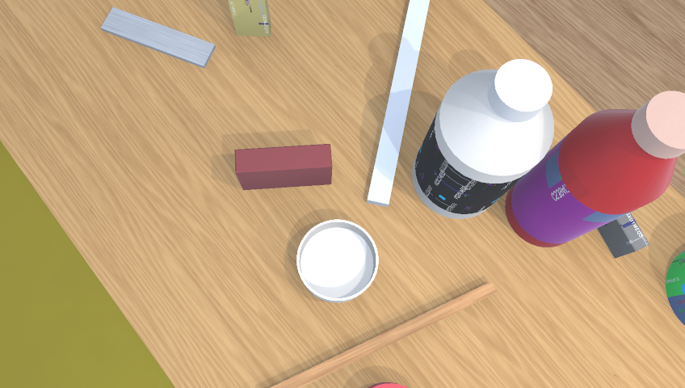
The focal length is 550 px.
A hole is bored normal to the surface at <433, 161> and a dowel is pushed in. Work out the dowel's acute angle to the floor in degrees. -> 0
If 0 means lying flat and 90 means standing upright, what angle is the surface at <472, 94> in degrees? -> 54
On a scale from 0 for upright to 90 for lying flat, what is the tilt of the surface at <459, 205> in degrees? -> 0
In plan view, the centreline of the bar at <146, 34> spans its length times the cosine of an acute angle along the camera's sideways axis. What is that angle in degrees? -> 21
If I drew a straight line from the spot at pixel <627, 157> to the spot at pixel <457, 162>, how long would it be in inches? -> 3.5
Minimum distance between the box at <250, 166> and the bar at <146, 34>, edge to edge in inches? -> 3.6
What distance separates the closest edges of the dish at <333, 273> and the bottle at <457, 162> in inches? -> 2.1
